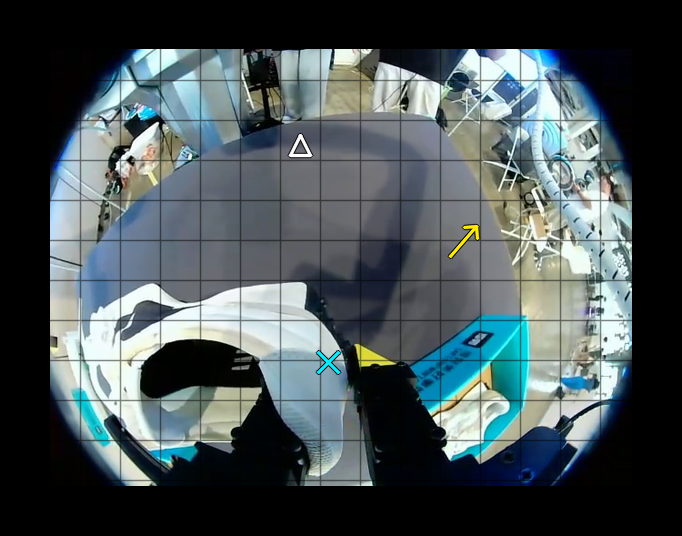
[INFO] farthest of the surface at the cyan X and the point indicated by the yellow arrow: point indicated by the yellow arrow
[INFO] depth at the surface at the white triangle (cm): 37.4
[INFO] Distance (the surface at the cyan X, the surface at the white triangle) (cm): 45.5
